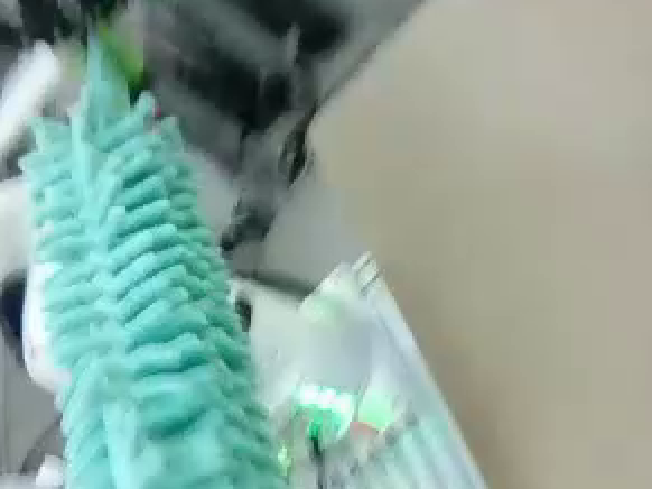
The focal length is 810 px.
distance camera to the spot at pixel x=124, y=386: 0.283 metres
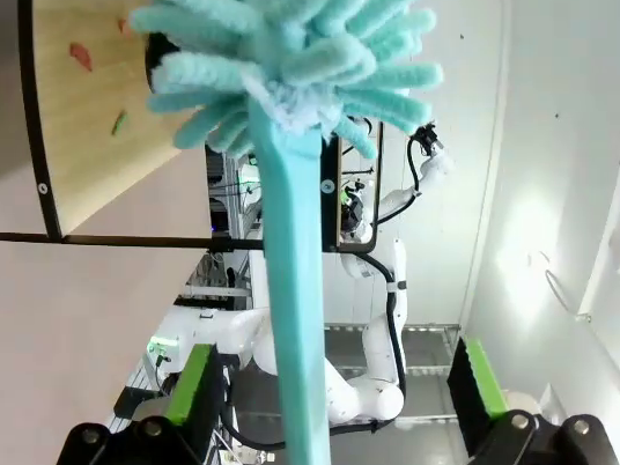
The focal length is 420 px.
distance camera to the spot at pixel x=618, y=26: 1.587 metres
